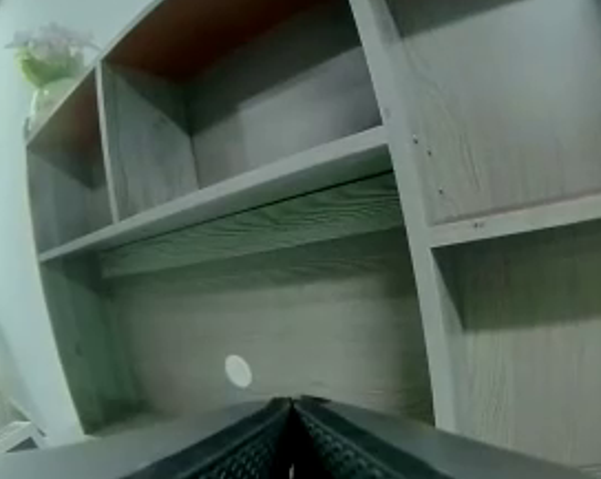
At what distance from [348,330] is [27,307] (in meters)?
1.215

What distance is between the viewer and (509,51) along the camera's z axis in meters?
0.247

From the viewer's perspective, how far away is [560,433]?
0.258 m

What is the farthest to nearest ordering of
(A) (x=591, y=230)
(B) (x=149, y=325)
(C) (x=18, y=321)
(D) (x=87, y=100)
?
(C) (x=18, y=321)
(B) (x=149, y=325)
(D) (x=87, y=100)
(A) (x=591, y=230)

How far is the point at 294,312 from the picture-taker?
396 mm

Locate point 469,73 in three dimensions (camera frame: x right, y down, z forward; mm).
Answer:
(155, -151, 267)

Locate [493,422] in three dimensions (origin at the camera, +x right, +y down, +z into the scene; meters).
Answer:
(0.198, 0.189, 0.292)

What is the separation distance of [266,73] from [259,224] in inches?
7.20

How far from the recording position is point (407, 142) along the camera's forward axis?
18.4cm

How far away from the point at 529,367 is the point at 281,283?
11.03 inches

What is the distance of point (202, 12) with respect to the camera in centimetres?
30.6

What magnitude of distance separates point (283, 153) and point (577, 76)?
0.999ft

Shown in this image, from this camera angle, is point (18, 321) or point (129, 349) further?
point (18, 321)

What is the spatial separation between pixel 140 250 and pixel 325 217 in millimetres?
338

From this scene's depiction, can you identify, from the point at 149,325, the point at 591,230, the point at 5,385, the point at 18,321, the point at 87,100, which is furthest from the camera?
the point at 5,385

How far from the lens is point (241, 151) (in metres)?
0.408

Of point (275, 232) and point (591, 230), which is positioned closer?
point (591, 230)

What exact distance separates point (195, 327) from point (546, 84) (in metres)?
0.527

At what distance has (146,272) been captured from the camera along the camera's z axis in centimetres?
53.0

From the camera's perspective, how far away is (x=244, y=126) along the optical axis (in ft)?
1.319

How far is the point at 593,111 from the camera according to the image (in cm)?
22.0

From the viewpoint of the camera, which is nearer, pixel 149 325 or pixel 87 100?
pixel 87 100

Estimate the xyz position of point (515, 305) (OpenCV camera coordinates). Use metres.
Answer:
(0.198, 0.062, 0.274)
